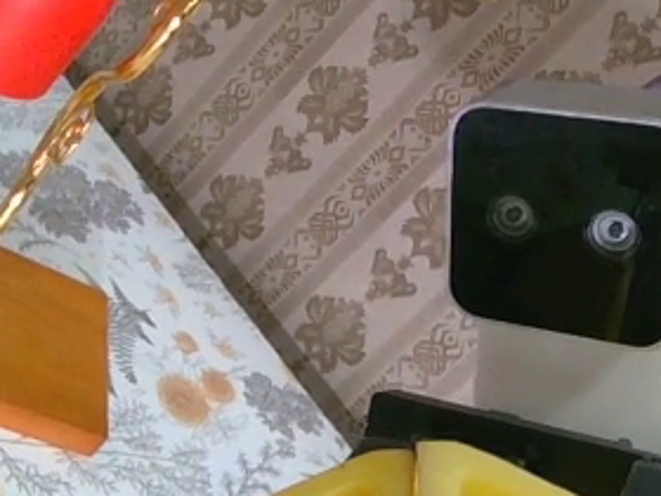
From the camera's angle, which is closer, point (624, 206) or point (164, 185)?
point (624, 206)

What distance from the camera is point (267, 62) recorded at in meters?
0.807

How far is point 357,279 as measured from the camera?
78.5 centimetres

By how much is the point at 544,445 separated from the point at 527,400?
0.016 metres

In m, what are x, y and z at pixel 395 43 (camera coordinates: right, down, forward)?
(0.054, -0.170, 0.754)

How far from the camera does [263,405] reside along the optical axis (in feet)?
2.279

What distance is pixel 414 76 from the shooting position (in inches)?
29.47

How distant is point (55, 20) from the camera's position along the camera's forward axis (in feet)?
1.346

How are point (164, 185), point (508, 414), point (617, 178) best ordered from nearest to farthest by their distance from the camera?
point (617, 178)
point (508, 414)
point (164, 185)

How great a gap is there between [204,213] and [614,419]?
701 mm

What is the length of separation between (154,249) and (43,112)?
15.1 centimetres

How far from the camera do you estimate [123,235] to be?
719 millimetres

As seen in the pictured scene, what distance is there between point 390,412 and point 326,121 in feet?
2.039

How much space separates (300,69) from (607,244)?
0.656 metres

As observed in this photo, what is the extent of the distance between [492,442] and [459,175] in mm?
48

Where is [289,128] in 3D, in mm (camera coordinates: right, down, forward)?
(-35, -105, 803)

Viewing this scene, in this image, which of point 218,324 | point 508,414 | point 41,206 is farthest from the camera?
point 218,324

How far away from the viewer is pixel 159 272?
2.361ft

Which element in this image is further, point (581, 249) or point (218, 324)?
point (218, 324)

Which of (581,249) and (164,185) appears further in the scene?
(164,185)

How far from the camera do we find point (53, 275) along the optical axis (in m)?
0.598

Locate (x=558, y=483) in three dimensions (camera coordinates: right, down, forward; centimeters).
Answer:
(4.0, 4.0, 16.1)

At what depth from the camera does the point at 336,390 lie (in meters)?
0.801
